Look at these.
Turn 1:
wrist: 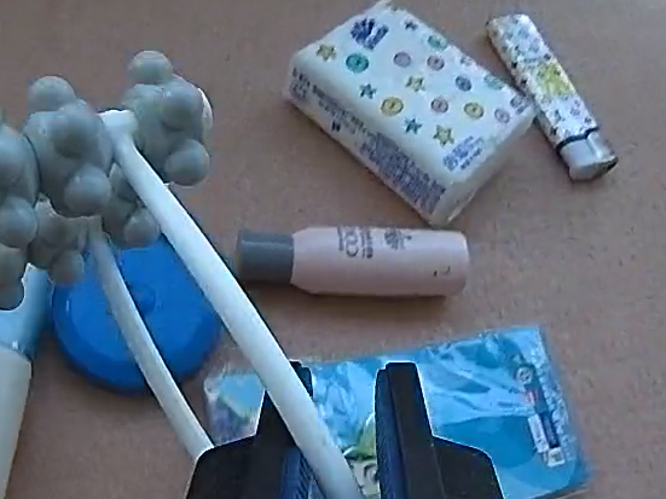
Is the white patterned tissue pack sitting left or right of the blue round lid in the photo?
right
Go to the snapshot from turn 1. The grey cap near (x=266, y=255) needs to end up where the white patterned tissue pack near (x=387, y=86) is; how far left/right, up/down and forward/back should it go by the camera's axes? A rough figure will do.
right by 1 inch, up by 2 inches, forward by 1 inch
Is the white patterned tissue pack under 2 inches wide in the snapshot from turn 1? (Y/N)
N
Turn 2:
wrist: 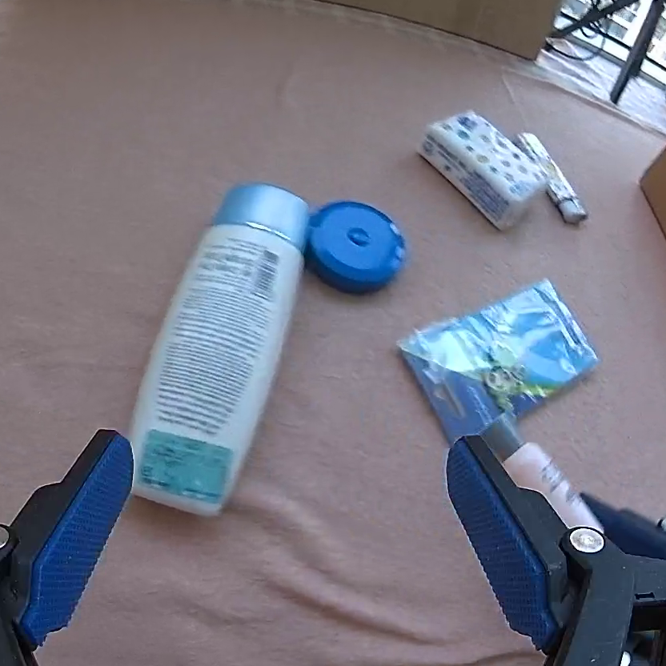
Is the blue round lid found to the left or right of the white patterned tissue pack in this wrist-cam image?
left
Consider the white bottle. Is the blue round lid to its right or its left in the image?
right
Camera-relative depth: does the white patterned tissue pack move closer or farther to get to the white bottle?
closer
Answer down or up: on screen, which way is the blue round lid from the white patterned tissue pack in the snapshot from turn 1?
down
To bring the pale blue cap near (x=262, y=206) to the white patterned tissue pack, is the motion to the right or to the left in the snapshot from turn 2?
right
